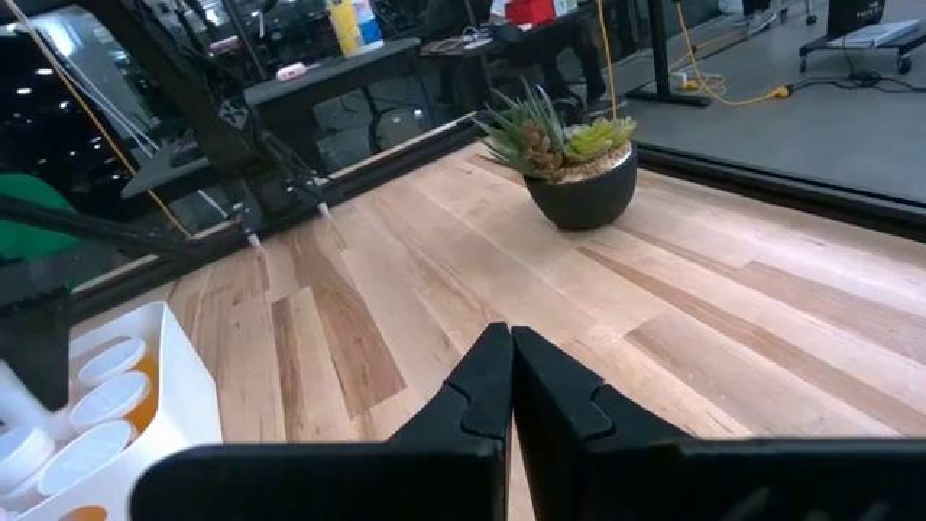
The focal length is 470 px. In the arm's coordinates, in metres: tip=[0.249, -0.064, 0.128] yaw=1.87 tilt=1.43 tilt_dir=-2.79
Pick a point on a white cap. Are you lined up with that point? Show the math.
White cap: at (102, 443)
Going straight down, the gripper lands: below the picture
Gap right in the picture: about -0.246 m
Gap up in the picture: about 0.085 m
Picture right, in the arm's axes = (cos(yaw), sin(yaw)) = (cos(1.87), sin(1.87)) = (-0.295, 0.956)
Picture up, in the arm's axes = (-sin(yaw), cos(yaw)) = (-0.956, -0.295)
Move = gap right * picture right + gap up * picture up = -0.246 * (-0.295, 0.956) + 0.085 * (-0.956, -0.295) = (-0.009, -0.260) m
New position = tip + move = (0.249, -0.064) + (-0.009, -0.260) = (0.240, -0.324) m
Length of the move = sqrt((-0.009)^2 + (-0.260)^2) = 0.260 m
Lined up (within 0.02 m)? 0.260 >= 0.02, so no
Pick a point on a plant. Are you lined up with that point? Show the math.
Plant: at (536, 146)
Going straight down, the gripper lands: below the picture
Gap right in the picture: about 0.029 m
Gap up in the picture: about 0.306 m
Picture right, in the arm's axes = (cos(yaw), sin(yaw)) = (cos(1.87), sin(1.87)) = (-0.295, 0.956)
Picture up, in the arm's axes = (-sin(yaw), cos(yaw)) = (-0.956, -0.295)
Move = gap right * picture right + gap up * picture up = 0.029 * (-0.295, 0.956) + 0.306 * (-0.956, -0.295) = (-0.301, -0.063) m
New position = tip + move = (0.249, -0.064) + (-0.301, -0.063) = (-0.052, -0.127) m
Length of the move = sqrt((-0.301)^2 + (-0.063)^2) = 0.308 m
Lined up (within 0.02 m)? 0.308 >= 0.02, so no
